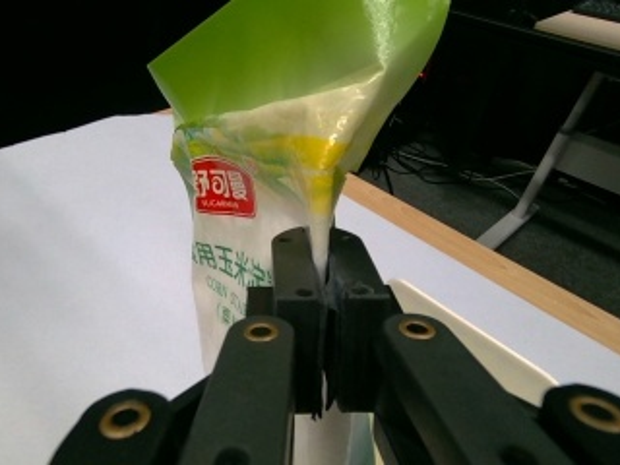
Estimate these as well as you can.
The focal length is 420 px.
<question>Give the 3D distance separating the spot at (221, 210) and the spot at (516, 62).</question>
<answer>186.3 centimeters</answer>
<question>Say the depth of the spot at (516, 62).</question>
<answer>168.4 centimeters</answer>
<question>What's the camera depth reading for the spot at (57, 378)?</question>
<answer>28.6 centimeters</answer>
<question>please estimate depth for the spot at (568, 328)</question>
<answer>39.8 centimeters</answer>
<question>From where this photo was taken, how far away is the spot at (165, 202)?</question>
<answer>45.6 centimeters</answer>
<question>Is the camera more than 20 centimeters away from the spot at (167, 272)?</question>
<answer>yes</answer>
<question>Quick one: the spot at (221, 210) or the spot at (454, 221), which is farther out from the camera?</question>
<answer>the spot at (454, 221)</answer>
